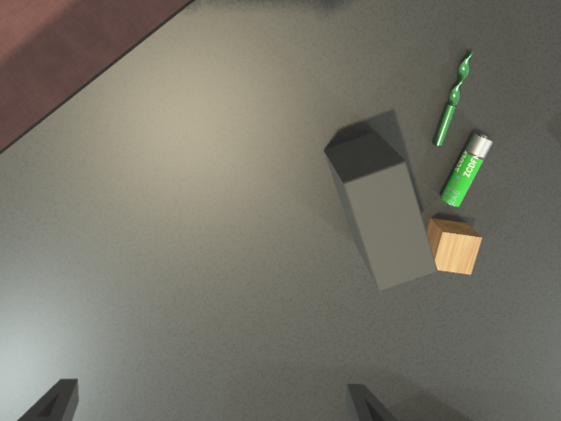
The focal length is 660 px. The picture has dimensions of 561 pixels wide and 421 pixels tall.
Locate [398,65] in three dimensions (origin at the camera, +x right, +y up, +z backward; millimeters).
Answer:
(78, 96, -446)

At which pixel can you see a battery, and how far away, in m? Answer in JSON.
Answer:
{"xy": [466, 169], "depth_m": 0.459}

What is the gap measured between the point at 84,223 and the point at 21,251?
0.168 feet

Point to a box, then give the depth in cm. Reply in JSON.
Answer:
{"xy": [381, 210], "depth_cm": 39.4}

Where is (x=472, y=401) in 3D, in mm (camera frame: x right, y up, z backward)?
(152, -152, -540)

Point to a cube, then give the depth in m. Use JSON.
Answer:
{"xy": [453, 245], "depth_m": 0.462}

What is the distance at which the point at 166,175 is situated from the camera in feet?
1.499

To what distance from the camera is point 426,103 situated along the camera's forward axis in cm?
45.6

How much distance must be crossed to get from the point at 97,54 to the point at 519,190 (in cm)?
77.0

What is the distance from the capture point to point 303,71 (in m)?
0.441

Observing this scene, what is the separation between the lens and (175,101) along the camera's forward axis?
0.441 metres

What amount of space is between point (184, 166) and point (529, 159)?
0.789 ft

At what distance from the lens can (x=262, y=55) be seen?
0.436m

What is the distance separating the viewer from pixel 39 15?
1.025 meters

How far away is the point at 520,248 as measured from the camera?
498 mm

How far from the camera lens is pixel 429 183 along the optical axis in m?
0.475

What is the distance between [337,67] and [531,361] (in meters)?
0.279
